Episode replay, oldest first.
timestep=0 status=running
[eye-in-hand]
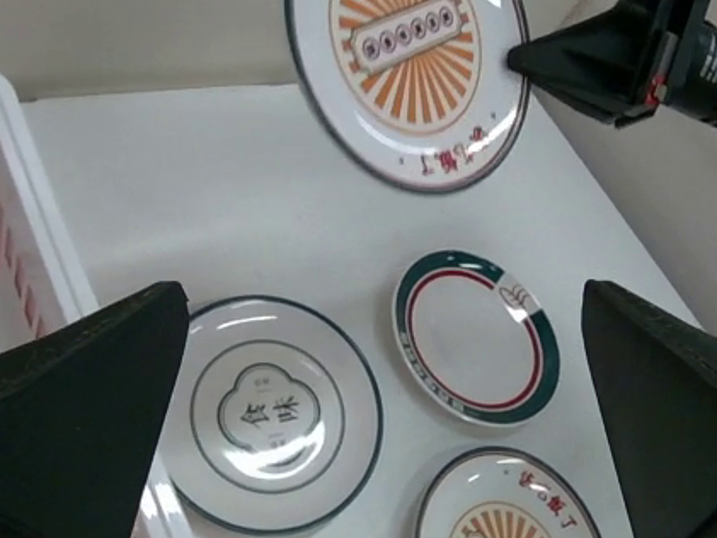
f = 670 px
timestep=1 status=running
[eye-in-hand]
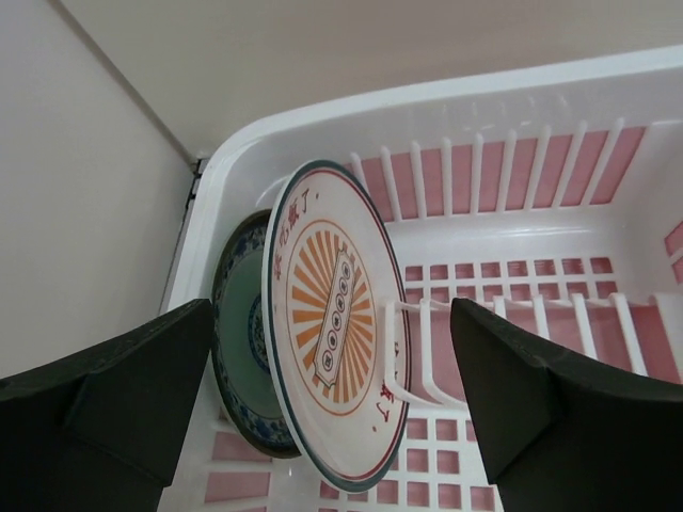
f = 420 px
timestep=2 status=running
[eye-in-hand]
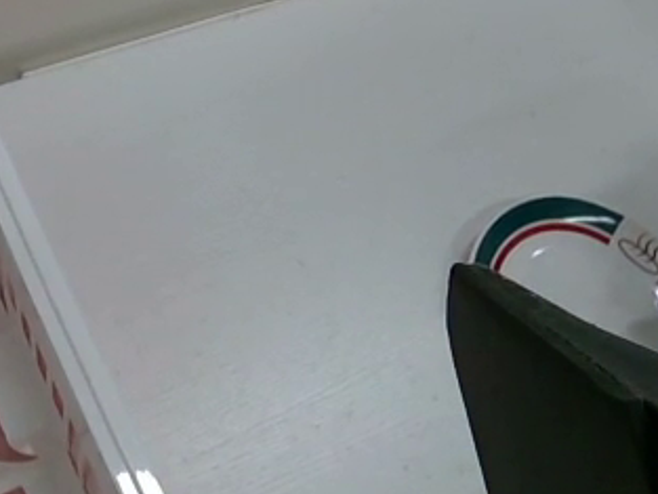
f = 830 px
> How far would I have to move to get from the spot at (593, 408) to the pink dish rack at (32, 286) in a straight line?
That's roughly 12.0 inches.
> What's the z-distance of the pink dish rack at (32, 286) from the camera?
About 14.0 inches.
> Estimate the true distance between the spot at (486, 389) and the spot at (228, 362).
About 15.6 inches apart.
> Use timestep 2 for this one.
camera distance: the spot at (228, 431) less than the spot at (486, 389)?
No.
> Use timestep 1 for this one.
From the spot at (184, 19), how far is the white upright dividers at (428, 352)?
Around 12.9 inches, point to point.
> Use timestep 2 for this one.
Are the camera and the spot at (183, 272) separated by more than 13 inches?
Yes.
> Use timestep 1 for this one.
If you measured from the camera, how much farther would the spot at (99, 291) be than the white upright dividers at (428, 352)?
by 4.5 inches
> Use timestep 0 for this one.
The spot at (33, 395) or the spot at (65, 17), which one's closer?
The spot at (33, 395) is closer.
